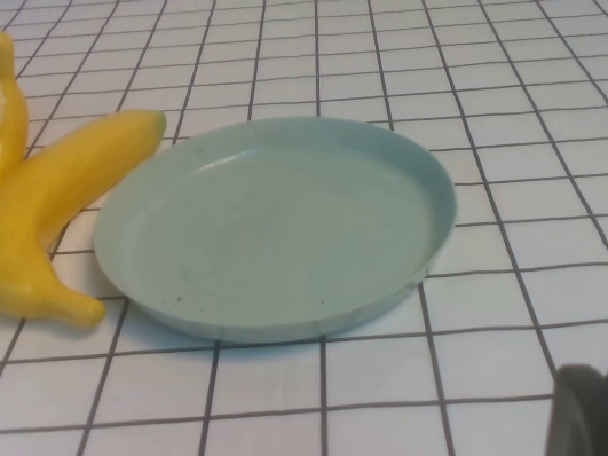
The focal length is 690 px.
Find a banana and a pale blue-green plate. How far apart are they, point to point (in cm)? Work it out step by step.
Banana: pixel (25, 214), depth ≈ 33.6 cm
Pale blue-green plate: pixel (279, 229), depth ≈ 37.1 cm
Offset across the image ≈ 12.0 cm
Depth offset = 37.1 - 33.6 = 3.5 cm
Total distance = √(offset across the image² + depth offset²) = √(12.0² + 3.5²) = 12.5 cm
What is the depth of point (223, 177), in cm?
41.0
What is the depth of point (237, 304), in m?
0.327
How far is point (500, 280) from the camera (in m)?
0.340
